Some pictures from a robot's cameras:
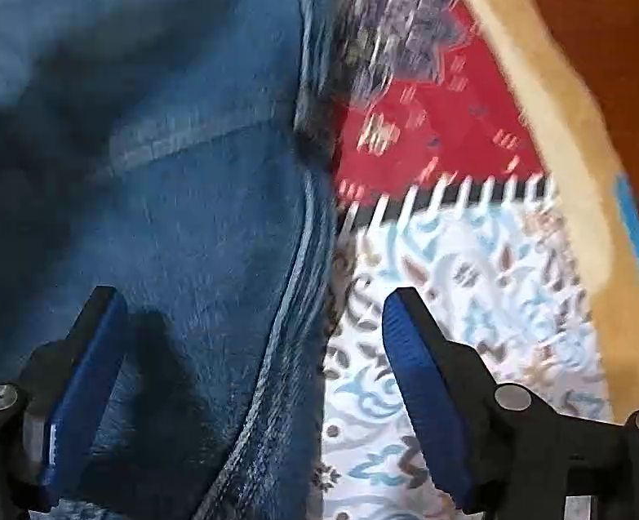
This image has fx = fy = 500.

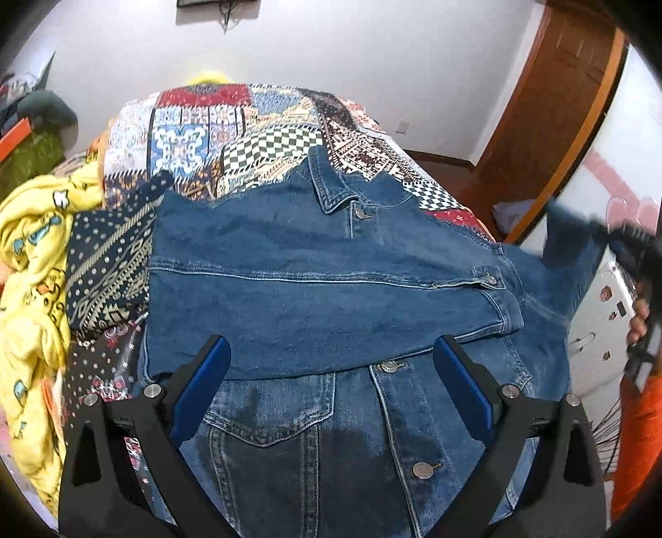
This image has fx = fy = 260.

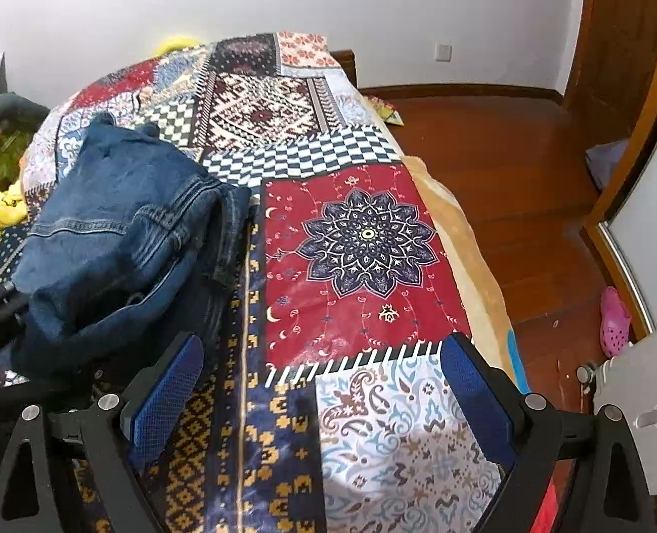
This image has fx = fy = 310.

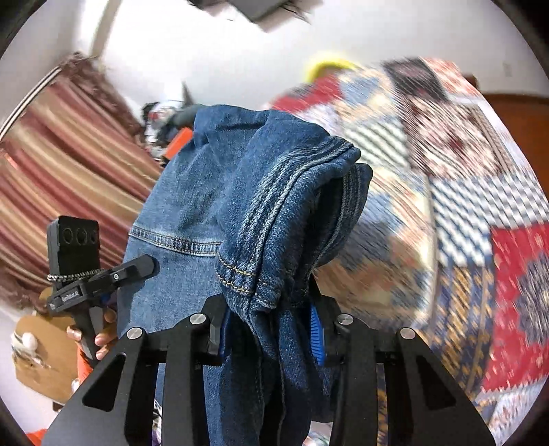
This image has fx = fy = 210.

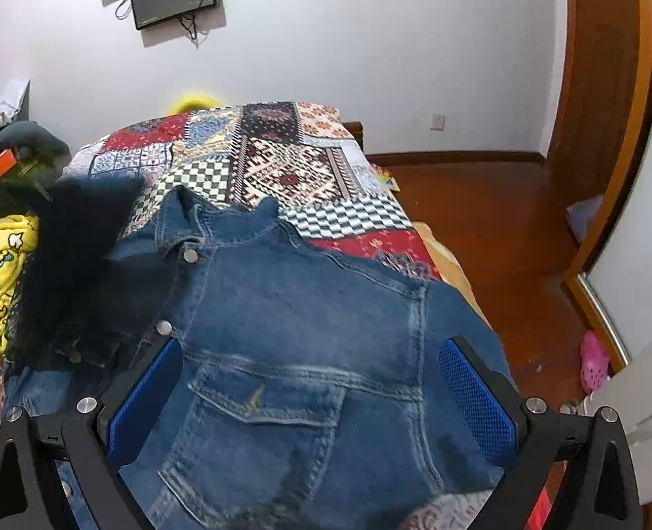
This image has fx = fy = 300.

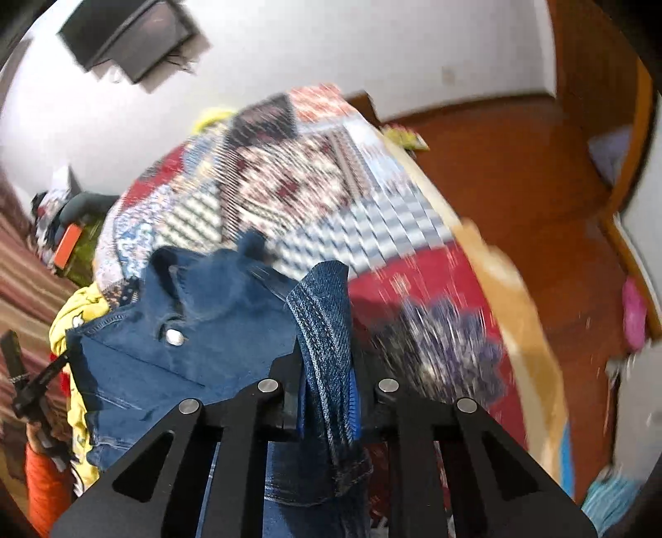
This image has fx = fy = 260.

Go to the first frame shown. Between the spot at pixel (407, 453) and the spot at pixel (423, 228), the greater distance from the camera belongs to the spot at pixel (423, 228).
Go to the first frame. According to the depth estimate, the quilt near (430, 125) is 18.5 centimetres from the camera.
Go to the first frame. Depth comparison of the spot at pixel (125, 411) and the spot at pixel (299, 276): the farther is the spot at pixel (299, 276).
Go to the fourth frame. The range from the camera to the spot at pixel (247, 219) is 8.4 centimetres.
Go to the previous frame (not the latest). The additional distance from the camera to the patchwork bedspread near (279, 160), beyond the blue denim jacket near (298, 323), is 29.9 centimetres.
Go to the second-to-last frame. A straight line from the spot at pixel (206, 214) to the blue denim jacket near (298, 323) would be 22.3 centimetres long.
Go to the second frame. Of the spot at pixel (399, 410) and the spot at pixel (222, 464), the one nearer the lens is the spot at pixel (222, 464).
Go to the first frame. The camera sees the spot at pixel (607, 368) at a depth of 16.1 centimetres.
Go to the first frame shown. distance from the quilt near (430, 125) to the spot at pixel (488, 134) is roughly 2.4 centimetres
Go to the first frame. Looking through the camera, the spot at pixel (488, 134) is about 18.5 centimetres away.
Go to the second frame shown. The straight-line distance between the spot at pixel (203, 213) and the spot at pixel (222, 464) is 27.0 centimetres.
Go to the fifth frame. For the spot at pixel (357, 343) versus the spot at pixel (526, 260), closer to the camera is the spot at pixel (357, 343).
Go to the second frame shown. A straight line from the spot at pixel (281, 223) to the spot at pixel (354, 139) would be 39.4 centimetres long.
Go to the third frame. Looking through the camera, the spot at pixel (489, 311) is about 25.2 centimetres away.
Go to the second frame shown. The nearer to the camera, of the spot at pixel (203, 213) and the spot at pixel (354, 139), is the spot at pixel (203, 213).
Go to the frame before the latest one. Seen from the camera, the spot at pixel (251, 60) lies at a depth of 119.2 centimetres.
